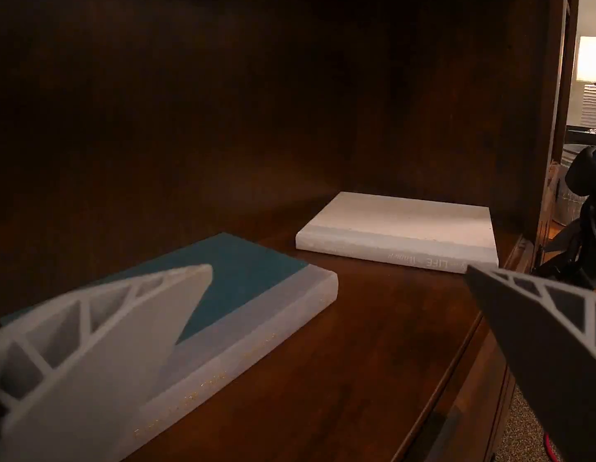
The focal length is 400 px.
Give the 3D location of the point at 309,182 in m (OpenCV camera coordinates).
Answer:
(0.016, -0.070, 0.599)

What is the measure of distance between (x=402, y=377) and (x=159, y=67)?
0.34 meters

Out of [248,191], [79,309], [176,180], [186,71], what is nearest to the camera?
[79,309]

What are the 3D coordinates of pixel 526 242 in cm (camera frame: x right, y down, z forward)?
(32.0, 2.4, 53.4)

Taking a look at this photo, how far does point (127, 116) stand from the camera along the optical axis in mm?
354

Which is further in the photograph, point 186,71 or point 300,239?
point 300,239

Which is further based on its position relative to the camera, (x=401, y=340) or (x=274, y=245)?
(x=274, y=245)

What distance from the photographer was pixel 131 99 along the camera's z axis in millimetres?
352

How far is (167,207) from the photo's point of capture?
0.42 metres

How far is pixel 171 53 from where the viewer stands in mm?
369

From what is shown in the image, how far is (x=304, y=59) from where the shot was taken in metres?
0.52

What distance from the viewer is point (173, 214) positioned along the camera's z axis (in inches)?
16.69

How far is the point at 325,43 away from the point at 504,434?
117.0 centimetres

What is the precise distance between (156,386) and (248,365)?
75 millimetres

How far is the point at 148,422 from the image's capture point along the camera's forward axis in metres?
0.25

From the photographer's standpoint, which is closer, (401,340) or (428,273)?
(401,340)

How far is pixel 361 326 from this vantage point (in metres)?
0.37

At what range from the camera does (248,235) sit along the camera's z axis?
52.1 centimetres

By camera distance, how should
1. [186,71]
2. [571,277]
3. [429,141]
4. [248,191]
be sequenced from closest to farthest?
[571,277] < [186,71] < [248,191] < [429,141]

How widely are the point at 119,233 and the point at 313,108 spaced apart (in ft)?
1.05

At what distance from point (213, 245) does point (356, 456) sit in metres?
0.27

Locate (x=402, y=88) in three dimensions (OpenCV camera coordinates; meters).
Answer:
(0.168, -0.226, 0.610)

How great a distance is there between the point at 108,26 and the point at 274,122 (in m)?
0.24
